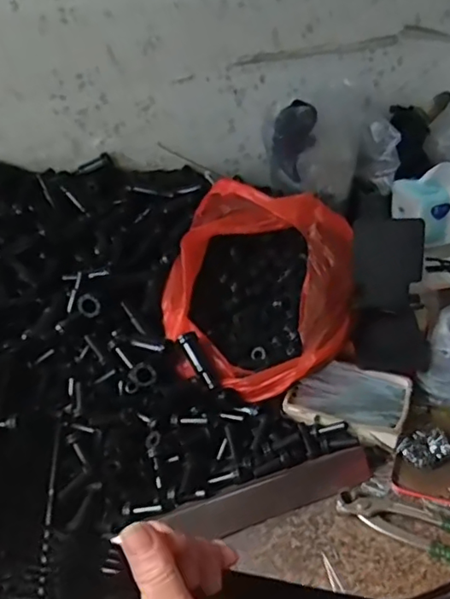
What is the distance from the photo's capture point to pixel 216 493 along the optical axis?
0.531m

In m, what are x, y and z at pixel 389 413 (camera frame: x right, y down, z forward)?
(0.178, 0.123, 0.577)

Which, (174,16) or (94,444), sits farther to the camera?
(174,16)

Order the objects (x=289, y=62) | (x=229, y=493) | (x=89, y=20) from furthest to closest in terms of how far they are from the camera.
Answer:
(x=289, y=62), (x=89, y=20), (x=229, y=493)

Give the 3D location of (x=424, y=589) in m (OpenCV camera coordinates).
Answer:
(0.173, 0.253, 0.449)

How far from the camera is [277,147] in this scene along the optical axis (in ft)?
2.630

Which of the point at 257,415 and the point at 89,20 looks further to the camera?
the point at 89,20

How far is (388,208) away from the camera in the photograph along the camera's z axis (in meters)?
0.844

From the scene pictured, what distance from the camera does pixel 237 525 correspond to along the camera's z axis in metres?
0.515

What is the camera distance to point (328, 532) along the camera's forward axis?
50.2 centimetres

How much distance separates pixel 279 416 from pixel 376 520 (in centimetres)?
14.3

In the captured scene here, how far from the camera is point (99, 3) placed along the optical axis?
0.746m

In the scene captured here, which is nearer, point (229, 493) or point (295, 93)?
point (229, 493)

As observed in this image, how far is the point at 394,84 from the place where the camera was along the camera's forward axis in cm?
88.9

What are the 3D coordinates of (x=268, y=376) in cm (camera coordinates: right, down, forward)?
(4.8, 8.3, 58.6)

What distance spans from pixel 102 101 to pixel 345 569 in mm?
662

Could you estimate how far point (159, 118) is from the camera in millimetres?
842

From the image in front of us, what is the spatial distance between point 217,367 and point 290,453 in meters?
0.120

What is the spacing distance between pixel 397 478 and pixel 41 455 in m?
0.346

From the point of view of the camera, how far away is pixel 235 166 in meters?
0.912

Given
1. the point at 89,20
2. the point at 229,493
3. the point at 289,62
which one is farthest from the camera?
the point at 289,62

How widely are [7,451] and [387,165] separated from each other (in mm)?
618

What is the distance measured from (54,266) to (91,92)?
0.246 metres
